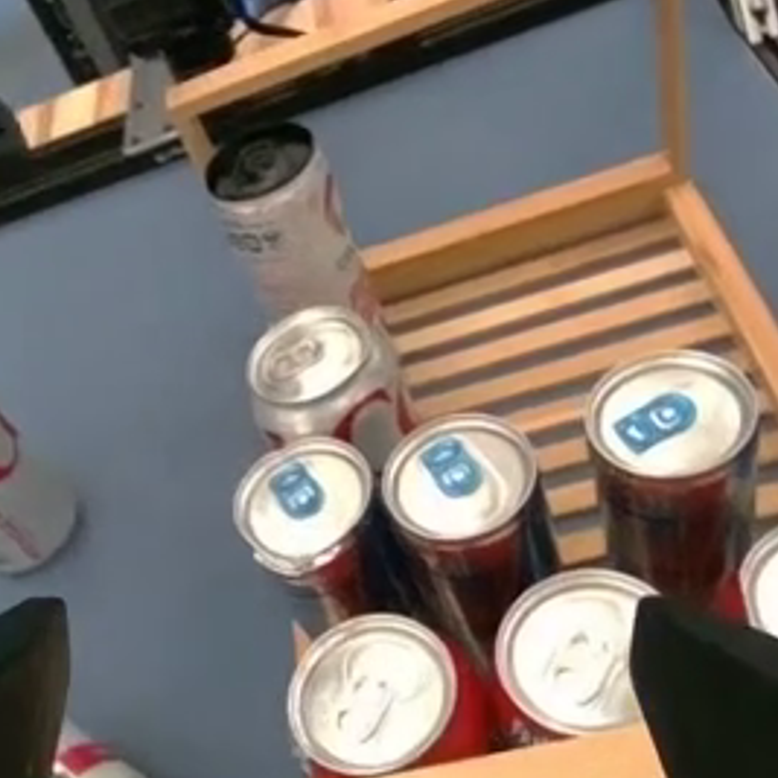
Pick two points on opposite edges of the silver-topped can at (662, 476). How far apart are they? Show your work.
Actual span: about 4.9 cm
Endpoints: (595, 476), (756, 476)
Span in the image = 756 - 595 = 161 px
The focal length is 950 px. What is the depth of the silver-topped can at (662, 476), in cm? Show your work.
Depth = focal length * actual span / span in the image = 950 * 4.9 / 161 = 28.9 cm
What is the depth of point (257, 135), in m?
0.45
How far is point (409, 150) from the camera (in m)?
0.70
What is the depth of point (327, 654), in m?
0.31
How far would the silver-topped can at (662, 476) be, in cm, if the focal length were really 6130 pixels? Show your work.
Depth = focal length * actual span / span in the image = 6130 * 4.9 / 161 = 186.6 cm
